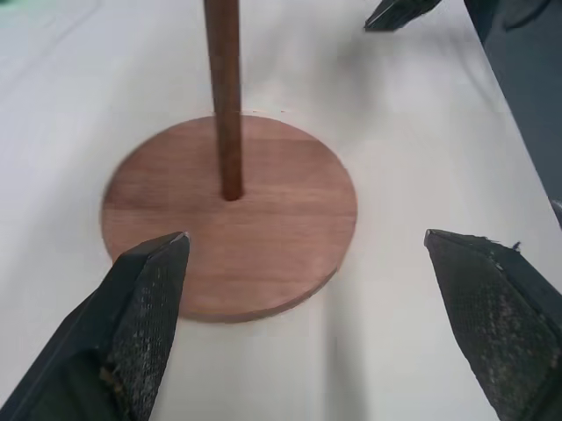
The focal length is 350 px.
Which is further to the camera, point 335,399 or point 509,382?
point 335,399

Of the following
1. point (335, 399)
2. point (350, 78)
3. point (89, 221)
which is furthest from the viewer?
point (350, 78)

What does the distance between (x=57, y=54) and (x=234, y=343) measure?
299 mm

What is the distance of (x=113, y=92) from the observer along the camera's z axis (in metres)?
0.268

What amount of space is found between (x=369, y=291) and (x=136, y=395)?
13.7cm

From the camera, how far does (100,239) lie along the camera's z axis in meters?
0.187

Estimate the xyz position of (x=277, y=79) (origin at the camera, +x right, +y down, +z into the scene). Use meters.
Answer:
(-0.004, -0.112, 0.291)

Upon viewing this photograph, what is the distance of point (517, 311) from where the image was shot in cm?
6.4

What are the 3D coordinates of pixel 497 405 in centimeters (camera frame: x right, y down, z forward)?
(4.4, 4.0, 7.0)

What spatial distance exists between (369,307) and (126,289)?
0.448ft

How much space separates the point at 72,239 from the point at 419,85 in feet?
0.939

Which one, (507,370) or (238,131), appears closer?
(507,370)

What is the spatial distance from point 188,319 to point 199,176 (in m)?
0.082

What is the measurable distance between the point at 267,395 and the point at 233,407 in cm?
1.5

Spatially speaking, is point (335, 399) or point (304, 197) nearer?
point (335, 399)

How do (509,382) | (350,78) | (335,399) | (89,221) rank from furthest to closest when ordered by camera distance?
(350,78)
(89,221)
(335,399)
(509,382)

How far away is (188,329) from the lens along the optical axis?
0.525 ft

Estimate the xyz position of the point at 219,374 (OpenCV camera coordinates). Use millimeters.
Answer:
(-27, 70, 149)

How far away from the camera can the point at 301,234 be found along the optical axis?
7.20 inches

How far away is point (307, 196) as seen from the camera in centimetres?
19.9

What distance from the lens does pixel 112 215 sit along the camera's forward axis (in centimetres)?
18.2

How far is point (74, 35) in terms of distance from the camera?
32.0cm

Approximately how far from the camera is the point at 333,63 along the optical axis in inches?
12.20
